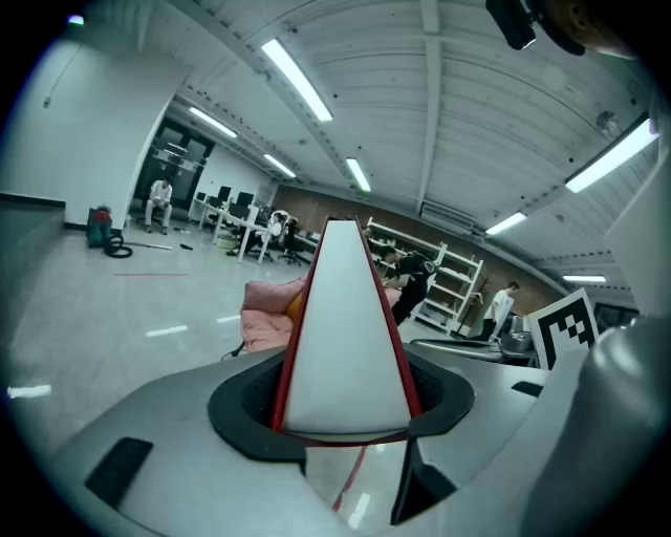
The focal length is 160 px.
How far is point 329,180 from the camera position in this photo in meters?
4.42

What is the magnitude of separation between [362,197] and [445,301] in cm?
361.1

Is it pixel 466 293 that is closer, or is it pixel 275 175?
pixel 466 293

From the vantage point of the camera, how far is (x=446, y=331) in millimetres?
3170

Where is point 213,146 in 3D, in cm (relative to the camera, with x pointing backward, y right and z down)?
(-308.1, -353.4, -342.9)

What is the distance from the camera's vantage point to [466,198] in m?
2.40

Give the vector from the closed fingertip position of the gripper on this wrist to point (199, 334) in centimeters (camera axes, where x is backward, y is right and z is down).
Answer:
(-75.4, -100.0, 41.6)

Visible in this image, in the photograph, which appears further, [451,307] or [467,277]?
[451,307]

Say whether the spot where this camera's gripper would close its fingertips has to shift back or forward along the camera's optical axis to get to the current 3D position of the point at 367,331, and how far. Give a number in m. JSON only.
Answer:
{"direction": "back", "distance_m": 0.025}

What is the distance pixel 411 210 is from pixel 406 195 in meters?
0.77

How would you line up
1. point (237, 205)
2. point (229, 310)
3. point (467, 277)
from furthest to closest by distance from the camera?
point (467, 277)
point (237, 205)
point (229, 310)

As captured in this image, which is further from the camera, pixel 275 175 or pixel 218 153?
pixel 275 175

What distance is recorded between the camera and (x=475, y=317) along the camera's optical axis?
10.341ft

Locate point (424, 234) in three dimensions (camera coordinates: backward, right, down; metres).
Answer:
(-3.828, 2.222, -0.888)

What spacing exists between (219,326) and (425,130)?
3051 millimetres

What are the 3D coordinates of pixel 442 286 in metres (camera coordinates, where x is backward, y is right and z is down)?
(-3.505, 2.560, 0.462)

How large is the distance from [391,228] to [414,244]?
783mm

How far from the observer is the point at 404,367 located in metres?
0.07

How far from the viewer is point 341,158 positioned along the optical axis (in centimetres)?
306.6

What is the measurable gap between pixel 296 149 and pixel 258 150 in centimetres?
132.0

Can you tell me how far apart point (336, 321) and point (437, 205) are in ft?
12.68

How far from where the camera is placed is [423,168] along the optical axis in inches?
82.97

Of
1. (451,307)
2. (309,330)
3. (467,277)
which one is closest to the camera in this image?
(309,330)

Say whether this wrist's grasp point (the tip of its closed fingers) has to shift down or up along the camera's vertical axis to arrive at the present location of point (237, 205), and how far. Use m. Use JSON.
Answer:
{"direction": "up", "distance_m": 1.218}

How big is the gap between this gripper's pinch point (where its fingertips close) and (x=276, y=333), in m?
0.78

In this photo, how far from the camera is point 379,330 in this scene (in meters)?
0.08

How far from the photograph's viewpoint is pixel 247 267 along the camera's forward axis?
2.46m
